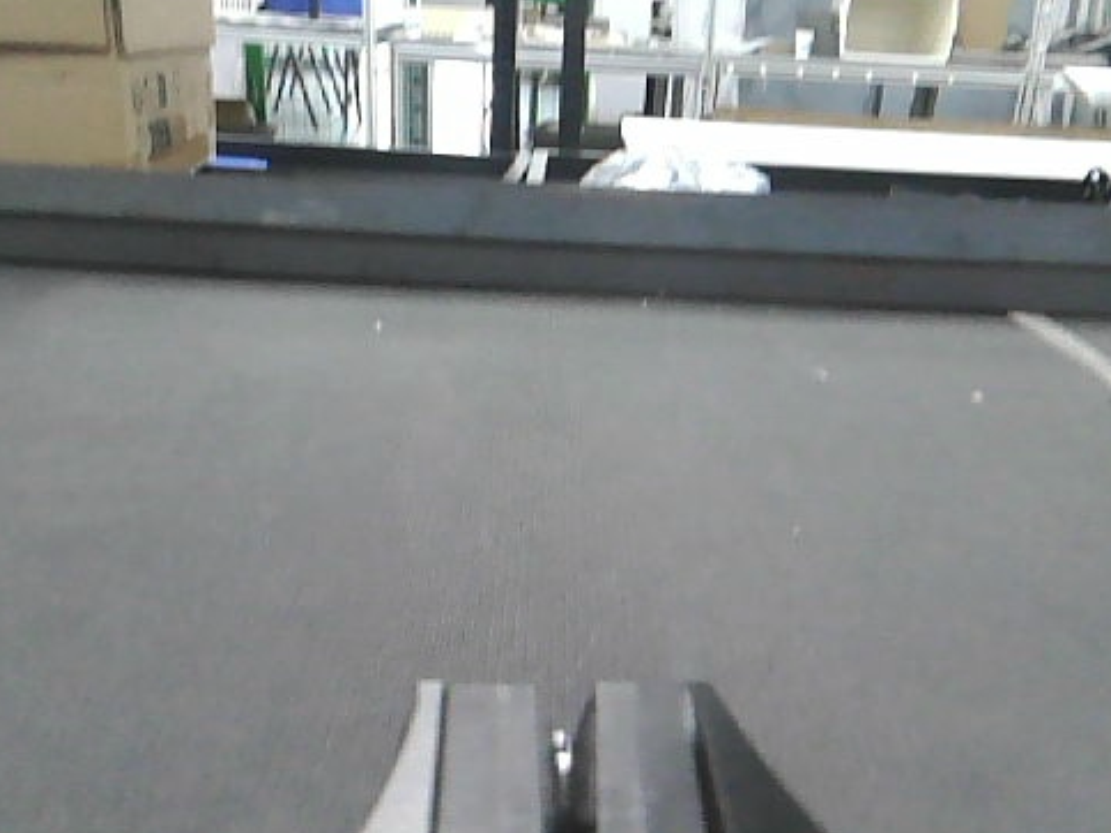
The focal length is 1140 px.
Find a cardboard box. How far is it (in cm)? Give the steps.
Location: (56, 109)
Opposite edges: (23, 54), (23, 162)
Size in pixels = 162 - 54 = 108 px
Actual size: about 8.4 cm
Depth = focal length * actual size / size in pixels = 1140 * 8.4 / 108 = 88.7 cm
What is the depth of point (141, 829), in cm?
33.8
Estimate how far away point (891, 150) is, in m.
2.118
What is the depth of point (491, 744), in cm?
10.1
